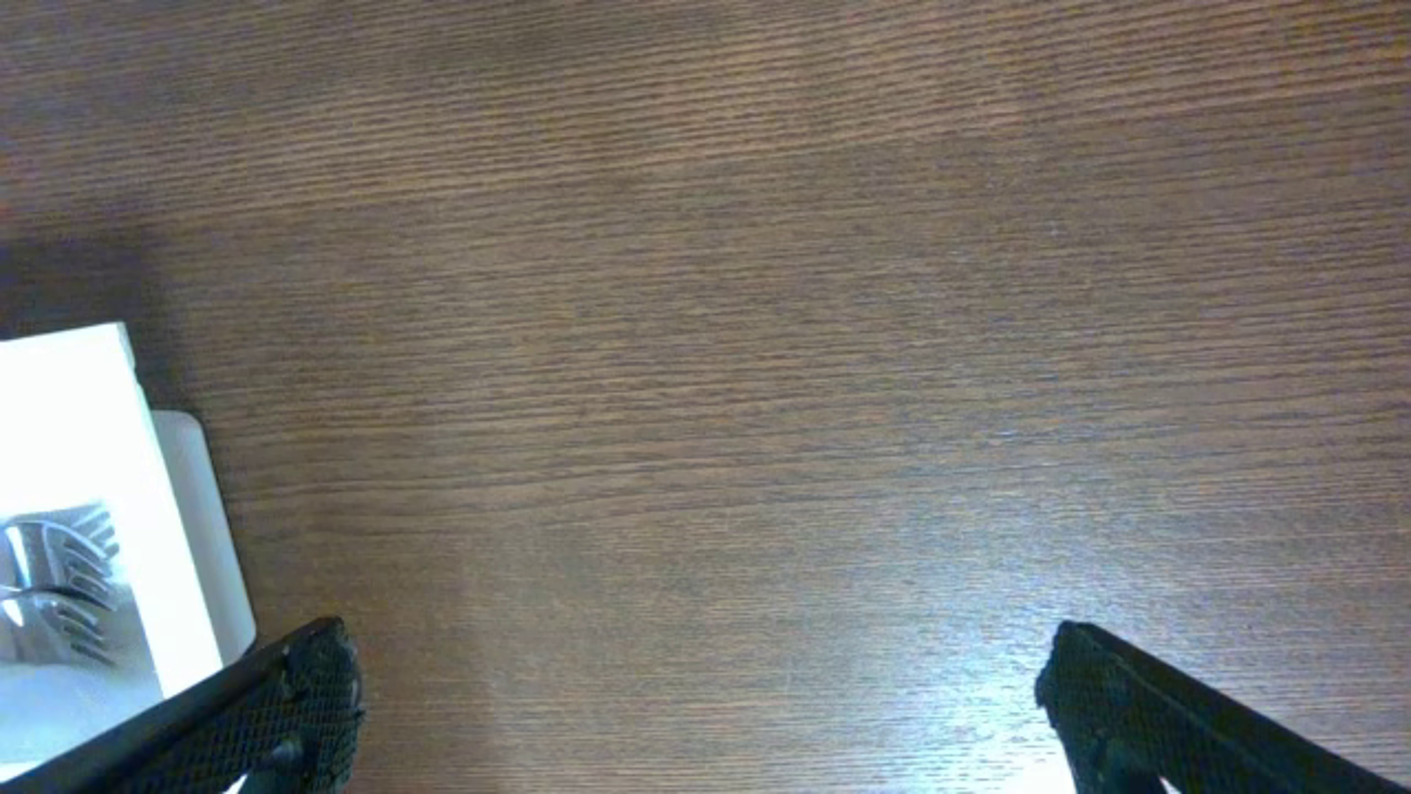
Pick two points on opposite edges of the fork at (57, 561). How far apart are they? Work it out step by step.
Physical span ≈ 2.2 cm
Edges: (54, 593), (61, 525)
Apparent span = √((61 − 54)² + (593 − 525)²) = 68 px
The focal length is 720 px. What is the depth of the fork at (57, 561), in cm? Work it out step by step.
Depth = focal length × physical span / apparent span = 720 × 2.2 / 68 = 23.3 cm
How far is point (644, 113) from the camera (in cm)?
20.8
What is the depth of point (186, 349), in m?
0.229
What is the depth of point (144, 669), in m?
0.234
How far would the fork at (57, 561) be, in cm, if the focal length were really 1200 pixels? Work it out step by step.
Depth = focal length × physical span / apparent span = 1200 × 2.2 / 68 = 38.8 cm
